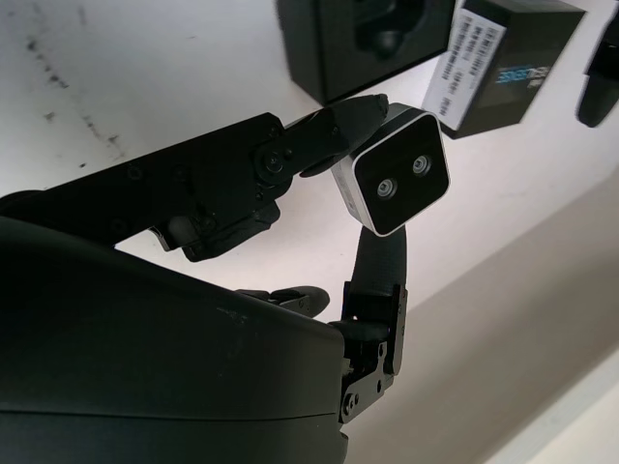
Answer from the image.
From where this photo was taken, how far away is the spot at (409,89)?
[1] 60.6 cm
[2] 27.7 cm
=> 2
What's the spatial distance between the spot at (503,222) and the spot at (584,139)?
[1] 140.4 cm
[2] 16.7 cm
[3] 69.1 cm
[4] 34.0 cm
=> 2
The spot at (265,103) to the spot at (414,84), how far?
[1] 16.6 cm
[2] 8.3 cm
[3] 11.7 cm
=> 3
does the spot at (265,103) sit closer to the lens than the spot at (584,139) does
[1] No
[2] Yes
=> 2
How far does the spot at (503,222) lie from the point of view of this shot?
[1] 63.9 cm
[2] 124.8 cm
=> 1
